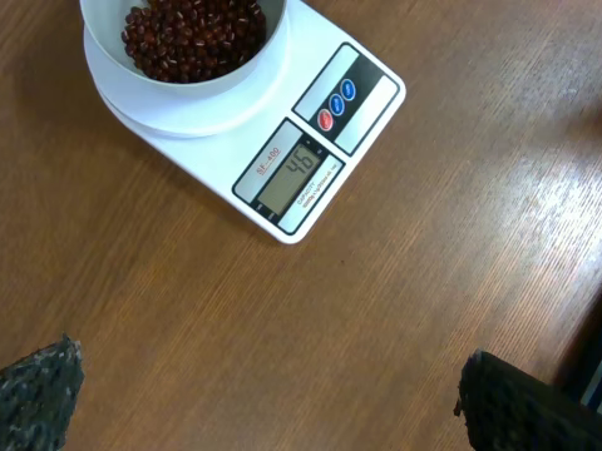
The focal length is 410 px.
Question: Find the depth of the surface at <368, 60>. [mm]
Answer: 307mm

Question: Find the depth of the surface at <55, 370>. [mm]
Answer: 81mm

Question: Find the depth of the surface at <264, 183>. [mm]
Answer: 290mm

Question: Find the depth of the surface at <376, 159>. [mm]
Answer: 321mm

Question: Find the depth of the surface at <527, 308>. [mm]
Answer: 321mm

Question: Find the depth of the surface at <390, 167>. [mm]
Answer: 321mm

